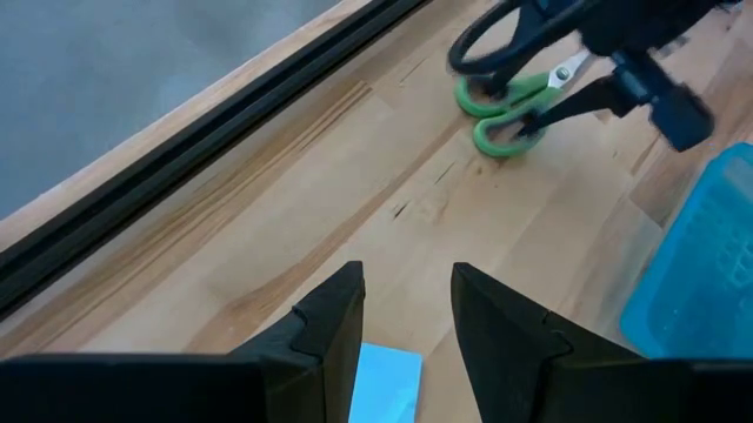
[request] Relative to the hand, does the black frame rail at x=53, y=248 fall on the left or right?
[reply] left
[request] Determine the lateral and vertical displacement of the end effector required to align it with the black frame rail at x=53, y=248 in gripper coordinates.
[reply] left by 187 millimeters and down by 31 millimeters
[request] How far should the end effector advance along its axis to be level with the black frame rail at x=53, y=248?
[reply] 88 millimeters
